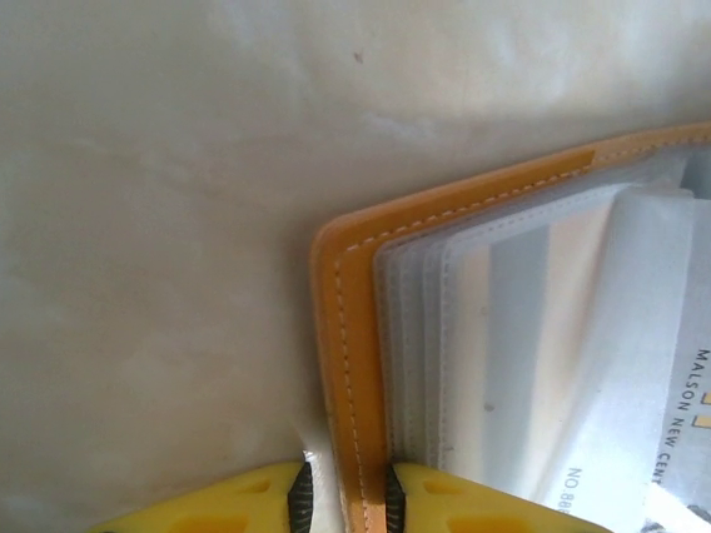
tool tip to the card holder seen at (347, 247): 4.7 cm
